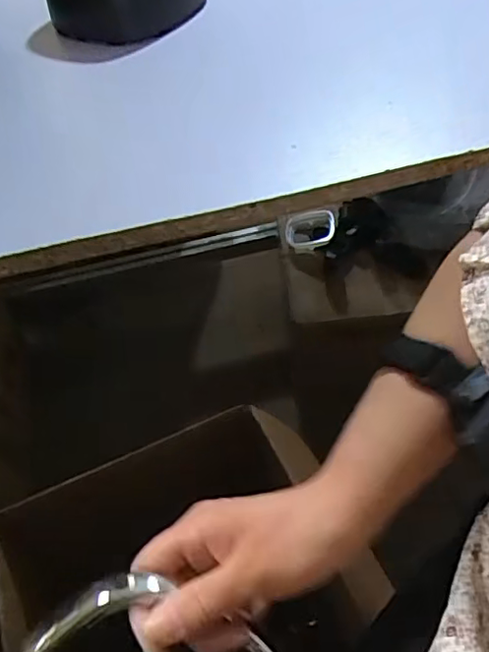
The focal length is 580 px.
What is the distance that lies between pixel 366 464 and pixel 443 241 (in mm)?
746

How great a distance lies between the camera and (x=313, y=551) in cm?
31.1

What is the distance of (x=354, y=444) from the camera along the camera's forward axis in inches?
13.37

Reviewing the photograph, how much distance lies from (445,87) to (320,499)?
0.803 m

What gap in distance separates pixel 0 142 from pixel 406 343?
1.585ft

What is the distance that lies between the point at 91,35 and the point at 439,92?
0.594 metres

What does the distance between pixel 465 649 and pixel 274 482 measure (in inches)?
18.33

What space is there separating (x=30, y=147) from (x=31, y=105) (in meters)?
0.056

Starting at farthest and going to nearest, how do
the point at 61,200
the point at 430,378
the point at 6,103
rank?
the point at 61,200 → the point at 6,103 → the point at 430,378

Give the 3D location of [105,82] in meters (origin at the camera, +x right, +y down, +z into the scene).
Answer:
(-0.134, -0.236, 0.554)

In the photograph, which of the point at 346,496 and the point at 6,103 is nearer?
the point at 346,496

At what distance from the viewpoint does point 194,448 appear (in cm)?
75.7

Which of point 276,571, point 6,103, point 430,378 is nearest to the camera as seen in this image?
point 276,571

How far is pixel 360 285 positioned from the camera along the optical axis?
91.8 centimetres

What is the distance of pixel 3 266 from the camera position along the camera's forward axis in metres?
0.365

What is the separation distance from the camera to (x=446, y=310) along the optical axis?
370 millimetres

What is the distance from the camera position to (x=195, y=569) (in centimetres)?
32.6

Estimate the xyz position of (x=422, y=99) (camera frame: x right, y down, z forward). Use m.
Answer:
(0.287, -0.365, 0.907)

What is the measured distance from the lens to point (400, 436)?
1.114 ft

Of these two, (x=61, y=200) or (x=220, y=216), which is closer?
(x=220, y=216)

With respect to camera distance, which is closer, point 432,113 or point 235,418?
point 235,418

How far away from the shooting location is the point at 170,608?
30.9cm

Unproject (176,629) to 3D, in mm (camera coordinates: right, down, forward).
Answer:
(-35, 156, 303)
